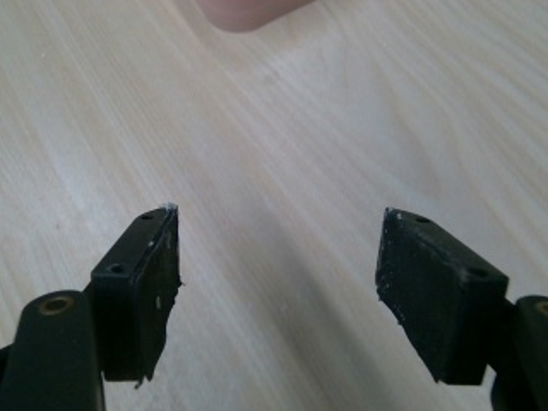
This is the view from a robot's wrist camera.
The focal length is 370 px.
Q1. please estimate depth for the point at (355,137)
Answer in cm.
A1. 16.9 cm

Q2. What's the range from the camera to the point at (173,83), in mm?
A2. 177 mm

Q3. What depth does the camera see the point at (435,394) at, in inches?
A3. 5.7 in

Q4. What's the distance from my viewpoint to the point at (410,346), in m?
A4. 0.149 m

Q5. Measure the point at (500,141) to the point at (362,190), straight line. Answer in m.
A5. 0.063 m

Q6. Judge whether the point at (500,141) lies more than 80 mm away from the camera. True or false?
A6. true

